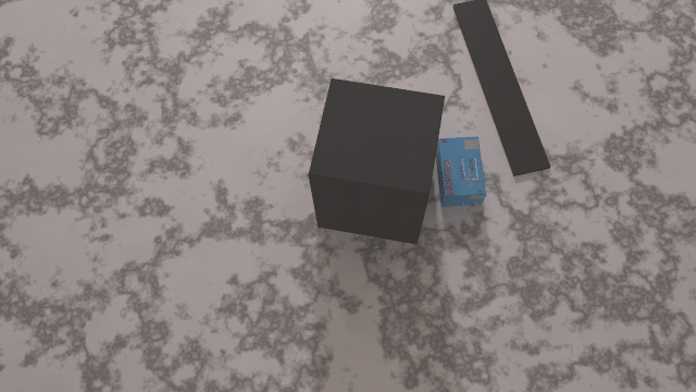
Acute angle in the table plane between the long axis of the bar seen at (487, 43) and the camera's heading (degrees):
10
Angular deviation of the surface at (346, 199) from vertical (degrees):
0
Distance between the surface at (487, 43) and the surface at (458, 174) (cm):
14.1
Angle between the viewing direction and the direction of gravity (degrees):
23
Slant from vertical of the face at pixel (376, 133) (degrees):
90
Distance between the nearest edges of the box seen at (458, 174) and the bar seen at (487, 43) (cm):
2.3
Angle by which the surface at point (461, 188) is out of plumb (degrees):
89
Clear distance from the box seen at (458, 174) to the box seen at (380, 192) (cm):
0.4
